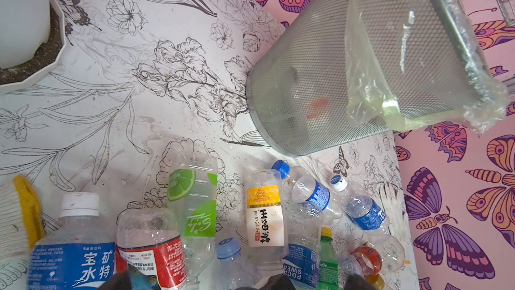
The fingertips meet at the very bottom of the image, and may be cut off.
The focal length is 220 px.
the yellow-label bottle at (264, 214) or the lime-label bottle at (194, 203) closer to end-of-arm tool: the lime-label bottle
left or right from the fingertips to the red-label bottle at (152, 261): left
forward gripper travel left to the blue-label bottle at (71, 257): 6.3 centimetres
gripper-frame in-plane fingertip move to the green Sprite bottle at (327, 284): right by 14.4 centimetres; down by 23.7 centimetres
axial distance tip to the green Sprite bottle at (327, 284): 16.8 centimetres
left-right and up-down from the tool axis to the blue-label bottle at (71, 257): left by 13.4 centimetres; down by 5.6 centimetres
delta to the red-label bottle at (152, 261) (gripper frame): left by 7.8 centimetres; down by 7.7 centimetres; forward by 7.7 centimetres
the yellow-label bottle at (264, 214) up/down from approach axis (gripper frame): down by 12.1 centimetres
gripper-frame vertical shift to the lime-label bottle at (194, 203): down by 6.9 centimetres
